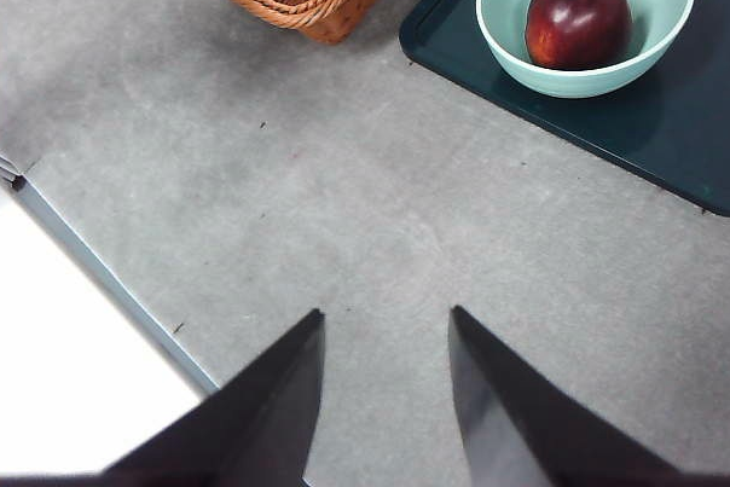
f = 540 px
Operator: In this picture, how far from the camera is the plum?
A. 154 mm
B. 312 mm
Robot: B. 312 mm
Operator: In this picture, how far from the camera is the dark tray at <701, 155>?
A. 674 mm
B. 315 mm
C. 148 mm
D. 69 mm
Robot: B. 315 mm
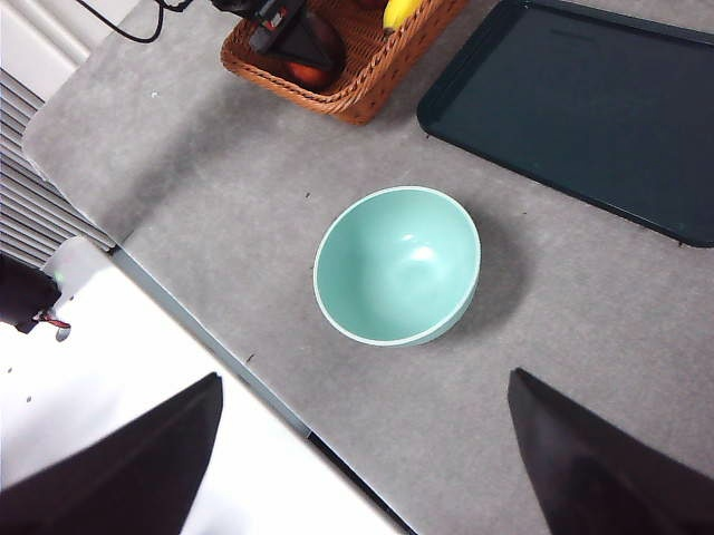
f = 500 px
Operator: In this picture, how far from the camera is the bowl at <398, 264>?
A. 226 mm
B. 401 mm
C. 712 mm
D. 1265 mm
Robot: B. 401 mm
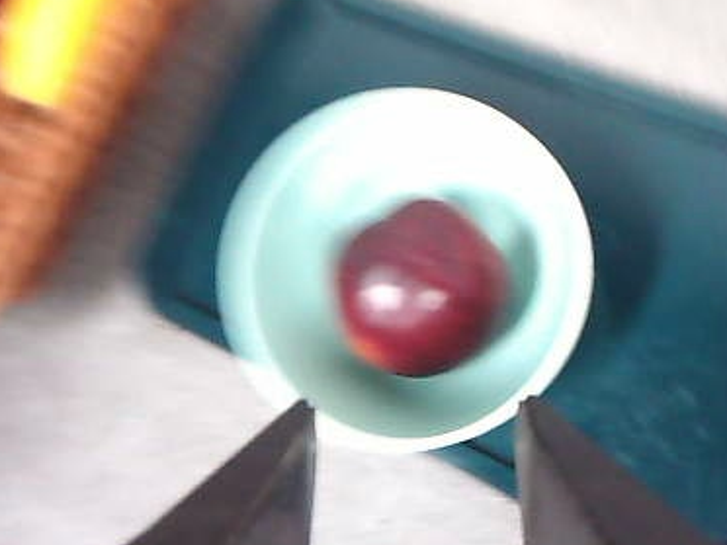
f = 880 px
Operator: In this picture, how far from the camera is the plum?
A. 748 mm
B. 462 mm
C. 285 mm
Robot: C. 285 mm
